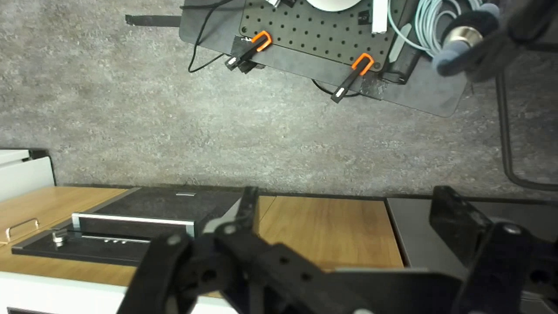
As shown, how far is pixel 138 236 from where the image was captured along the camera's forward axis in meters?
1.04

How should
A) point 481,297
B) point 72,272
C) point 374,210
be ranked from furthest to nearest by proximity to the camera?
point 374,210 → point 72,272 → point 481,297

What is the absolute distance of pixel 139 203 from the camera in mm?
1290

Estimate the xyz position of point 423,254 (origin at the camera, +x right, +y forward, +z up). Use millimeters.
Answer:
(385, 860, -262)

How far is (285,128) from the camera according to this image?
1.46 m

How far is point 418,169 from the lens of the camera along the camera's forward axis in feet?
4.52

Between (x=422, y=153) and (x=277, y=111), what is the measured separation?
2.153 ft

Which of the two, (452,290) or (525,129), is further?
(525,129)

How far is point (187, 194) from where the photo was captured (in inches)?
55.83

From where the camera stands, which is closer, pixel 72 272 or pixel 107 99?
pixel 72 272

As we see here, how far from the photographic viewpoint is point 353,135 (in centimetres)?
140.8

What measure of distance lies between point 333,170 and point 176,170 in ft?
2.58

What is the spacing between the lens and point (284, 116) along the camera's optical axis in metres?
1.45

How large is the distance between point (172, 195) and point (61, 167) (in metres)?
0.84

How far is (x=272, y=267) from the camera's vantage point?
0.09 m

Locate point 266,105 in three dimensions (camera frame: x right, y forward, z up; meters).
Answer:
(-0.062, 1.456, 0.238)

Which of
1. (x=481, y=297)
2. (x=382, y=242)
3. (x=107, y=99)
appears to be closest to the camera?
(x=481, y=297)

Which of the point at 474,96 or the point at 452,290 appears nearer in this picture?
the point at 452,290

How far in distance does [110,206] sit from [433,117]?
1.34m

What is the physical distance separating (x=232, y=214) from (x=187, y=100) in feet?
2.18

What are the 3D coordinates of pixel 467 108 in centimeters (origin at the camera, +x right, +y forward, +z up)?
(75.5, 129.2, 19.9)

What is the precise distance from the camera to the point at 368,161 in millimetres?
1416

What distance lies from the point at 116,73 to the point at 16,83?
2.048 feet
